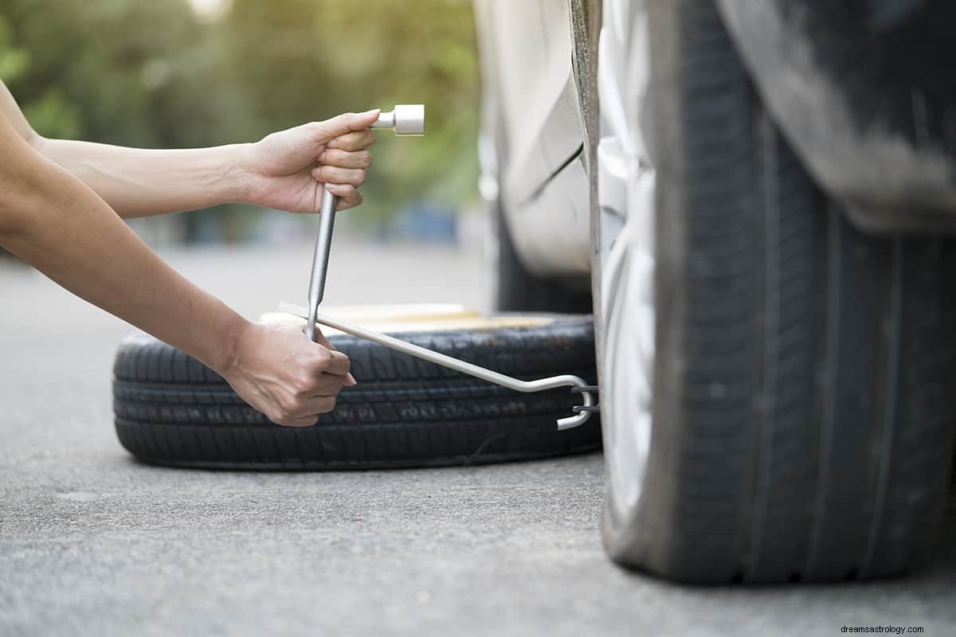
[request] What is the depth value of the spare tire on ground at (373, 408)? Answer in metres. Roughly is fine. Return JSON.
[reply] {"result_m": 2.0}
